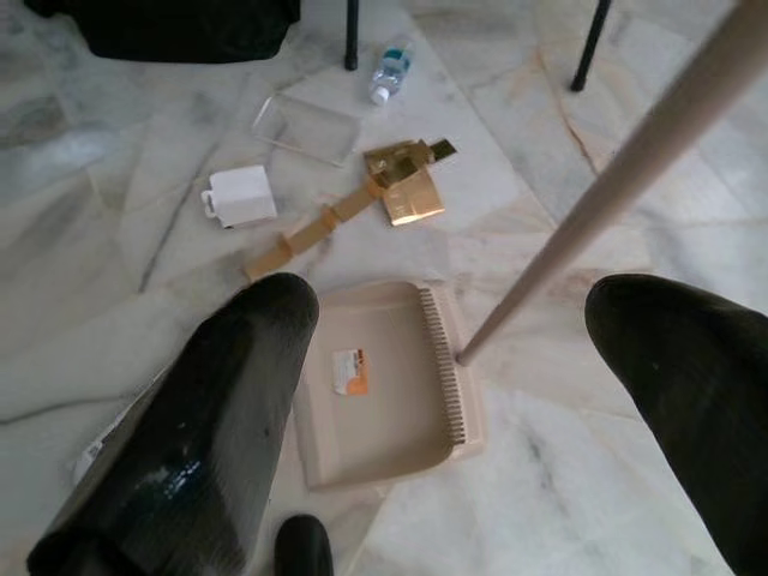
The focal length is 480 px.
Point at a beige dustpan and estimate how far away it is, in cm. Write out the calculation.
Location: (384, 396)
Edges: (364, 285), (400, 478)
Span in the image = sqrt((400 - 364)**2 + (478 - 285)**2) = 196 px
Real span ~ 26.1 cm
Distance = focal length * real span / span in the image = 480 * 26.1 / 196 = 63.9 cm
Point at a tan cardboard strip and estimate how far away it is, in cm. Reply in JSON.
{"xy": [306, 234], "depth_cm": 72.9}
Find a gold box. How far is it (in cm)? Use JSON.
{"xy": [408, 180], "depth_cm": 75.9}
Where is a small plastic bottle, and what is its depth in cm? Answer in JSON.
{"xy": [389, 73], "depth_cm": 82.3}
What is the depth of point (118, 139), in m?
0.793
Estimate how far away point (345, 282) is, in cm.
71.1
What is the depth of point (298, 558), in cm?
56.6
